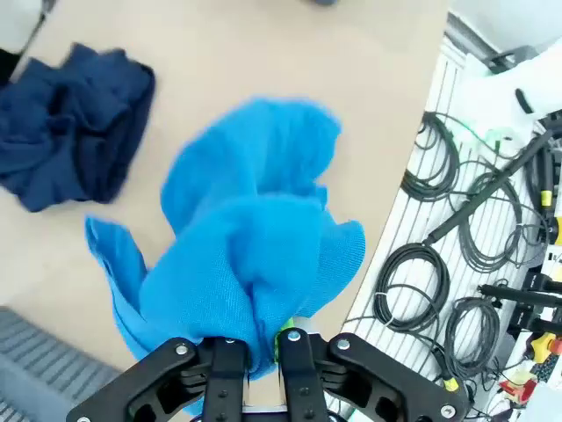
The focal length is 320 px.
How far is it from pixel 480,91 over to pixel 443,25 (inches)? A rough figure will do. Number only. 8
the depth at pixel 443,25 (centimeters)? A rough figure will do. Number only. 44
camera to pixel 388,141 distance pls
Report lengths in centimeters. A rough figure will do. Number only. 42
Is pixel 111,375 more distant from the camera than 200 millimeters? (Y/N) Y
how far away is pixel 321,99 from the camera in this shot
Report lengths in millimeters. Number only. 403
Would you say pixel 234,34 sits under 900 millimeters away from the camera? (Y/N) Y
